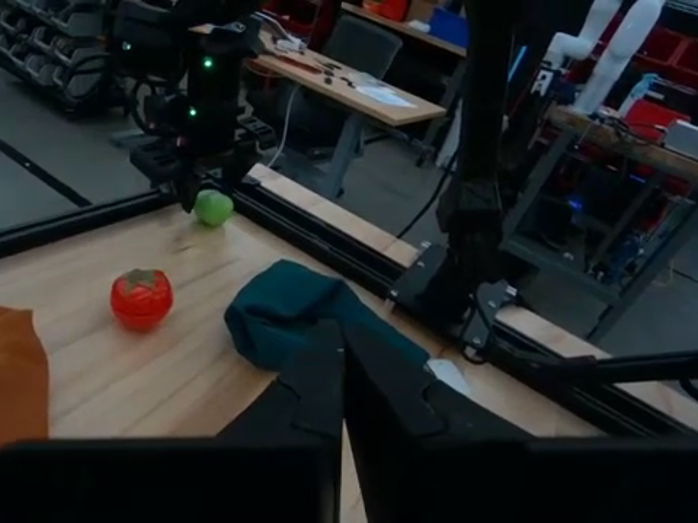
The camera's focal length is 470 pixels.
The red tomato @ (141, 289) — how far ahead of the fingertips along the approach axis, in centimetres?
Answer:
Around 28.2 cm to go.
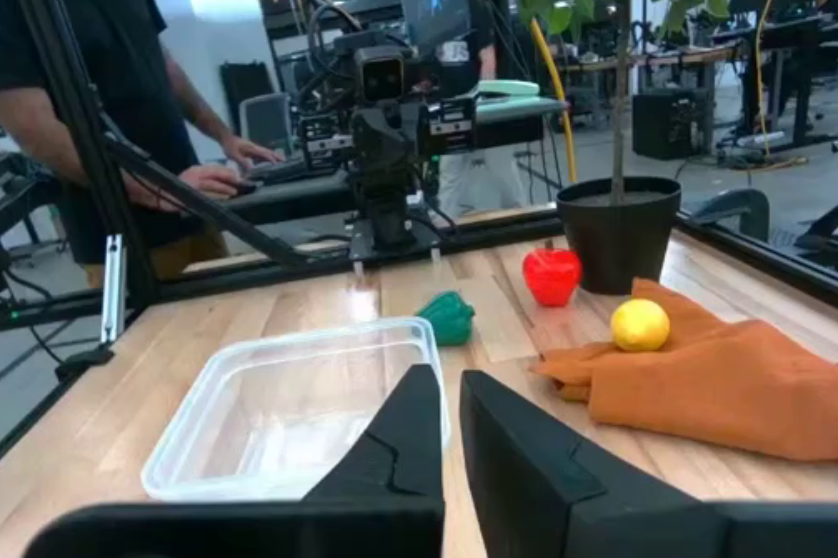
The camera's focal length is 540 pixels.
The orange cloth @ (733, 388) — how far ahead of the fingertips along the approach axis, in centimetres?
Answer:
Around 19.5 cm to go.
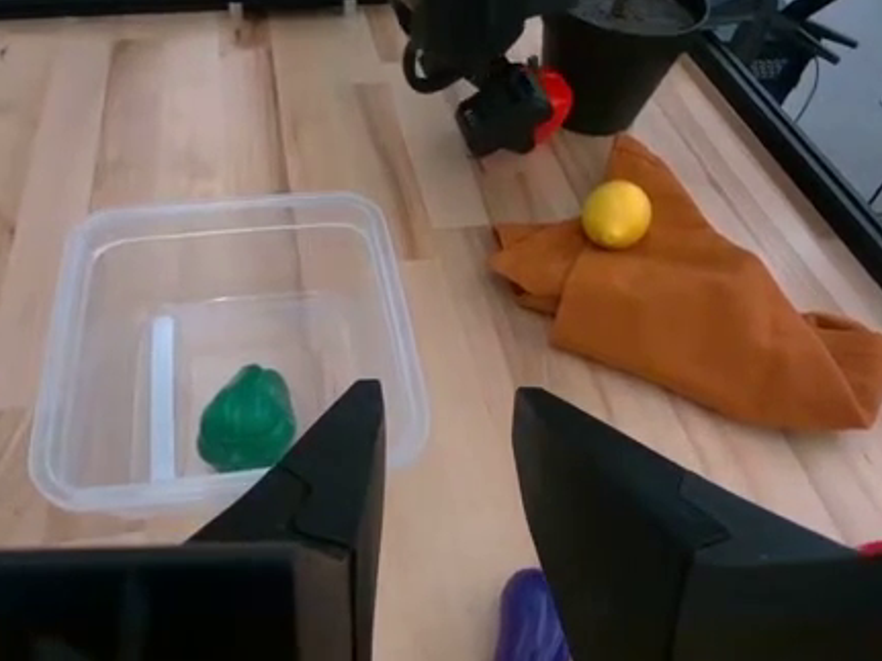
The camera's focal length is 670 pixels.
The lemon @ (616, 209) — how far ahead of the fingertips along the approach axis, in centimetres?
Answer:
Around 32.7 cm to go.
